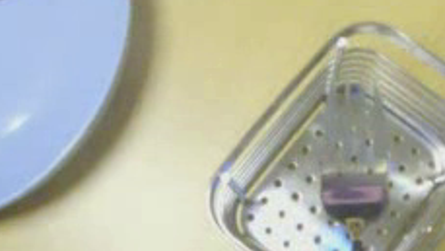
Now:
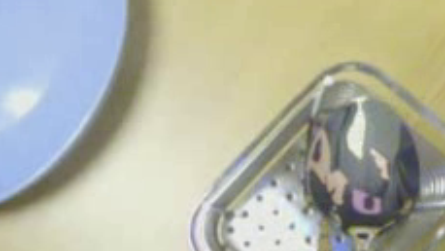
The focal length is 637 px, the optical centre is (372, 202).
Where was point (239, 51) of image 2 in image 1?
[245, 37]
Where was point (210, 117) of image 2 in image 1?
[221, 105]
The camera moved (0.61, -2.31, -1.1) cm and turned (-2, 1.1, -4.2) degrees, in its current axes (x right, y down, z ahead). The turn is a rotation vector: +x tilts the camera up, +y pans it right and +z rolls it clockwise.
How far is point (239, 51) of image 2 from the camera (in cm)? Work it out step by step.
In image 1: (245, 37)
Lens distortion: too large to triangulate
Depth ≈ 32.9 cm
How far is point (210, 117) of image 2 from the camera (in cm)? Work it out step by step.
In image 1: (221, 105)
Lens distortion: too large to triangulate
Depth ≈ 32.7 cm
